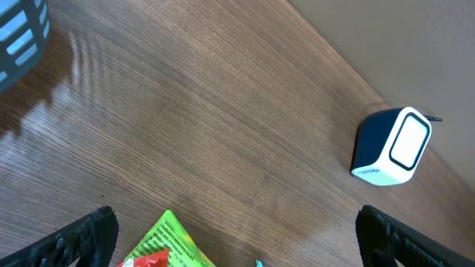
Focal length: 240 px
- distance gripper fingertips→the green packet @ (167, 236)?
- 16.7cm
